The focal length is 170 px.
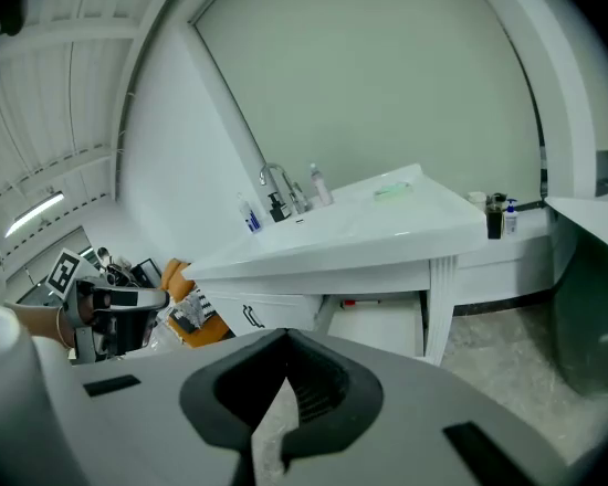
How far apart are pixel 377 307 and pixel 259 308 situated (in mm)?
397

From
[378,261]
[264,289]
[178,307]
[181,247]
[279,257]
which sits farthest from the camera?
[181,247]

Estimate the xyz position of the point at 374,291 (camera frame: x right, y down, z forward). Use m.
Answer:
(0.141, 0.095, 0.317)

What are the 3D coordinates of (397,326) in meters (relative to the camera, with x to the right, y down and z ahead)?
(0.233, 0.203, 0.361)

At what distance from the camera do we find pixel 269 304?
1.711ft

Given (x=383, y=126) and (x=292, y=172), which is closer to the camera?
(x=383, y=126)

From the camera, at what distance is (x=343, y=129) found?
2.382 feet

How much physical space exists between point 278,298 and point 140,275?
15.580ft

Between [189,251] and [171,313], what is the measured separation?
2.934 ft

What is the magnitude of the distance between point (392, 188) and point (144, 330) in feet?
2.230

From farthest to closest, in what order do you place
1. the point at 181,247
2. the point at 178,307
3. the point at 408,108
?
the point at 181,247, the point at 178,307, the point at 408,108

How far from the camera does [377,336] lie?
1.207 ft

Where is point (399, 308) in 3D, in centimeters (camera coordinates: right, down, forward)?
(26.0, 17.5, 40.4)

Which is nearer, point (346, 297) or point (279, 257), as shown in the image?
point (279, 257)

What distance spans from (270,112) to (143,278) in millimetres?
4737

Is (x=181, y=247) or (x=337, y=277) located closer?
(x=337, y=277)

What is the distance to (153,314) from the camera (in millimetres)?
179

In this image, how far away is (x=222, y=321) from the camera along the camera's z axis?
45.78 inches

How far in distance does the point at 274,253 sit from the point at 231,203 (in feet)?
2.655

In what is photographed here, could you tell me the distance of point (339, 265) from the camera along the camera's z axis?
28.1 centimetres

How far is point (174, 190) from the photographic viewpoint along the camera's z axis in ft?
4.013

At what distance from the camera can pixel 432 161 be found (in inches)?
25.20

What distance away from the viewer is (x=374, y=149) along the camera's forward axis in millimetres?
722
